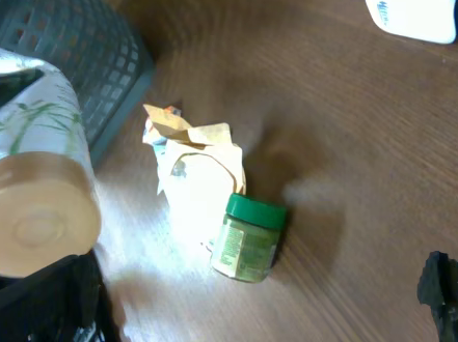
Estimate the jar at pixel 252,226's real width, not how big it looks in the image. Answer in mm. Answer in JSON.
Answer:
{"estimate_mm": 62}
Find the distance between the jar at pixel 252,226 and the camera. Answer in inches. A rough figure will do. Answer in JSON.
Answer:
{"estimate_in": 14}
